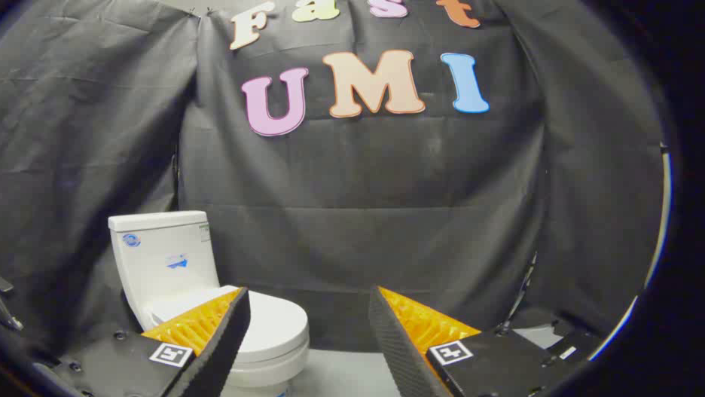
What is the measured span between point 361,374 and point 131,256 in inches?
35.12

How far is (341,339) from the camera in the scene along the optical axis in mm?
925

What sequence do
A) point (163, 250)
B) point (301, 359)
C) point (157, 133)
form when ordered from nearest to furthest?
point (301, 359) < point (163, 250) < point (157, 133)

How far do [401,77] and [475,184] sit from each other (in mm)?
518

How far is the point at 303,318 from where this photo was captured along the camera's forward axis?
0.55 m

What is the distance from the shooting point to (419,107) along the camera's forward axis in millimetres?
807

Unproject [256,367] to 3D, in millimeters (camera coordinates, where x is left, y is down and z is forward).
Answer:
(199, 448, 404)

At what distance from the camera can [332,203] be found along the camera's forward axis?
879 mm

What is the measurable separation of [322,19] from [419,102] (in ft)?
1.92

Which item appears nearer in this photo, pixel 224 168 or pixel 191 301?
pixel 191 301

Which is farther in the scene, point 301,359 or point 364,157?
point 364,157

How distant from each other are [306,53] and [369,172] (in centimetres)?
59.4

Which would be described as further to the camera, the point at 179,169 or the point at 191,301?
the point at 179,169

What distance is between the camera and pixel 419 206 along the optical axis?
0.86 meters

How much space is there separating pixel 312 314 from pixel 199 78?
1318 millimetres

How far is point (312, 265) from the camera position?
90.0 cm

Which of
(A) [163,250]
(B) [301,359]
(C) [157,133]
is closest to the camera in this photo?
(B) [301,359]

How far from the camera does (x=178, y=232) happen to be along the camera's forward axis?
2.059 feet

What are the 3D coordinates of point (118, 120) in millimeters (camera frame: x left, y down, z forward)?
(846, -338, 552)

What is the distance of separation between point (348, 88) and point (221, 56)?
65.8 cm

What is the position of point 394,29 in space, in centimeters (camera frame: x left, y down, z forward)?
(-20.7, -79.0, 77.3)

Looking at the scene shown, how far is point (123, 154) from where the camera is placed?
0.60 m

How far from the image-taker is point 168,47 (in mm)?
677
